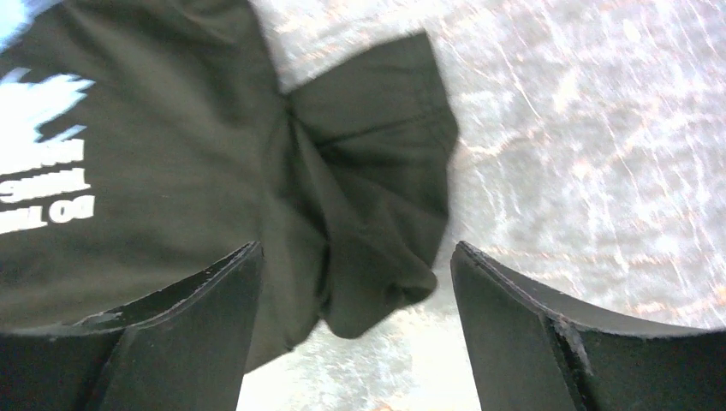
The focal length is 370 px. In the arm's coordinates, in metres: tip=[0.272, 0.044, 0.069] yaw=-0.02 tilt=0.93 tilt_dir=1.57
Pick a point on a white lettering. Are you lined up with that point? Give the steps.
White lettering: pixel (49, 184)
Going straight down, the gripper lands at: (360, 241)
Error right in the image ≈ -0.180 m
Error up in the image ≈ 0.030 m
Image right, in the arm's axes = (cos(yaw), sin(yaw)) = (cos(-0.02), sin(-0.02)) = (1.000, -0.020)
Image up, in the arm's axes = (-sin(yaw), cos(yaw)) = (0.020, 1.000)
Move = error right × image right + error up × image up = -0.180 × (1.000, -0.020) + 0.030 × (0.020, 1.000) = (-0.179, 0.034) m
Target = tip + move = (0.272, 0.044) + (-0.179, 0.034) = (0.093, 0.078) m
Distance to move = √((-0.179)² + 0.034²) = 0.182 m
Lined up (within 0.02 m)? 0.182 ≥ 0.02, so no
